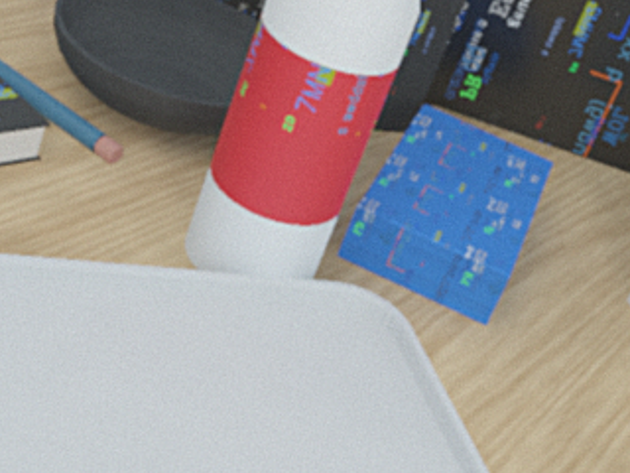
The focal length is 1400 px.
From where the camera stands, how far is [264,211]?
1.921 ft

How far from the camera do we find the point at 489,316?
2.124ft

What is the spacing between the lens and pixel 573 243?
0.747 meters

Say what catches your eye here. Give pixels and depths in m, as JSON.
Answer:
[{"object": "box", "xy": [447, 213], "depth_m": 0.664}, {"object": "pen", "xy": [56, 111], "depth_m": 0.667}]

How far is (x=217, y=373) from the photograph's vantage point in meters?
0.553

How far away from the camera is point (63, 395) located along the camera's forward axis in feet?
1.688

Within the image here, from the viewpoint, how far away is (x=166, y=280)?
0.583 meters

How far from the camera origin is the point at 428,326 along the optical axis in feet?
2.084

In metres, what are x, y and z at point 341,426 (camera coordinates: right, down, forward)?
(0.011, 0.074, 0.551)

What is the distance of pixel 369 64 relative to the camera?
55.2 cm

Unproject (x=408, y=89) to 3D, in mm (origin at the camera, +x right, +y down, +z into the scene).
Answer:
(52, -81, 769)
